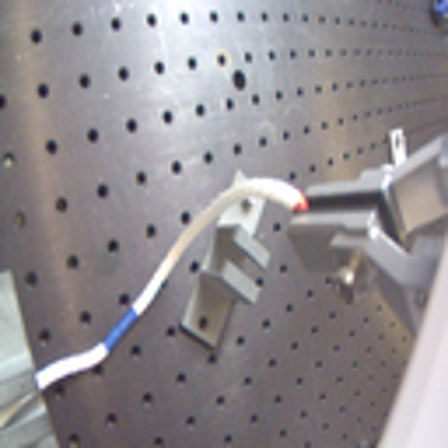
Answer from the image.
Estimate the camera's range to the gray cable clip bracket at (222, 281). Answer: 21.9 cm
